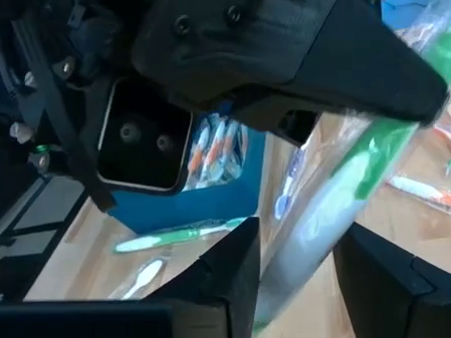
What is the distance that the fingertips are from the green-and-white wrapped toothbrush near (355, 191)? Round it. 3cm.
